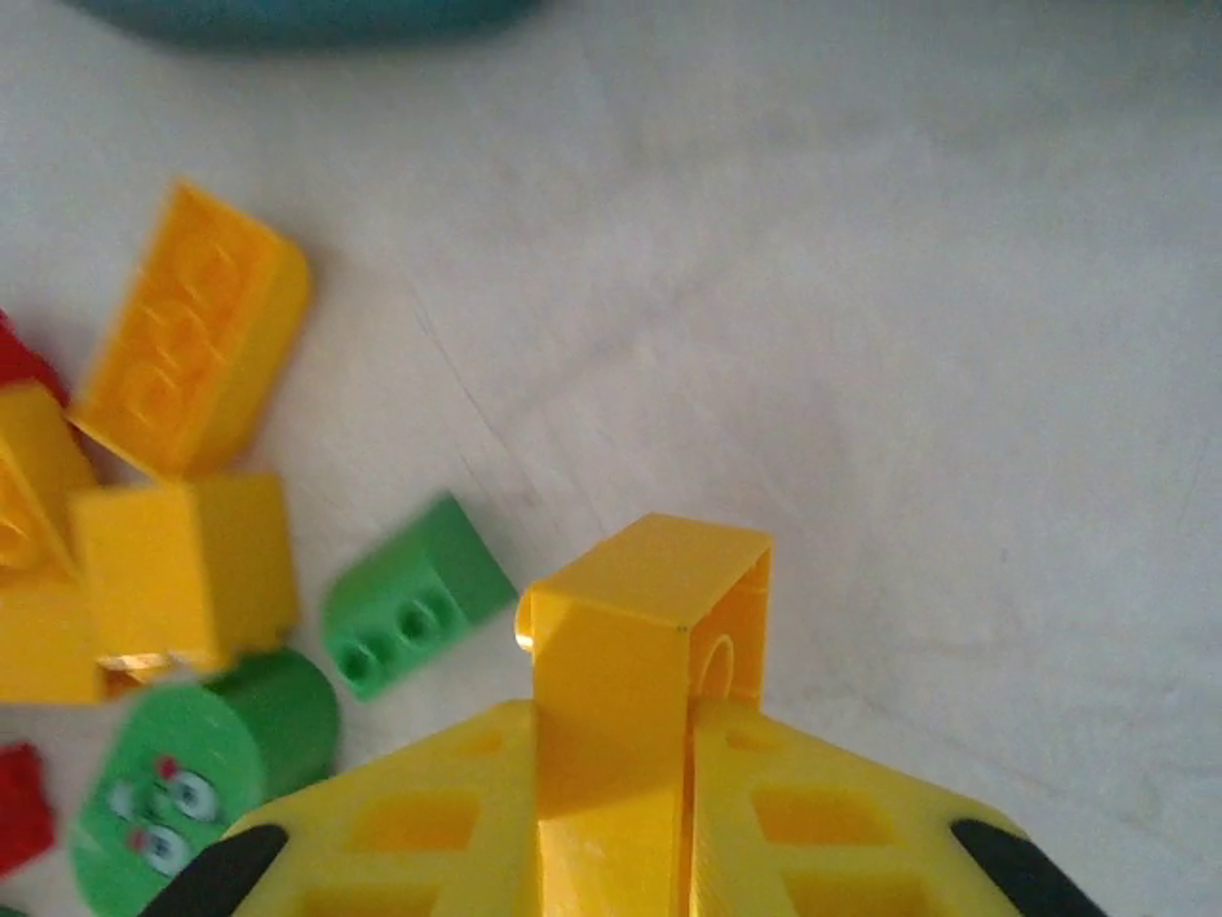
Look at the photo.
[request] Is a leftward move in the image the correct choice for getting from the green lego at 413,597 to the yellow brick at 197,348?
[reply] Yes
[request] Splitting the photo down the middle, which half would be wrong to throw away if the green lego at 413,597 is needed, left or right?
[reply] Left
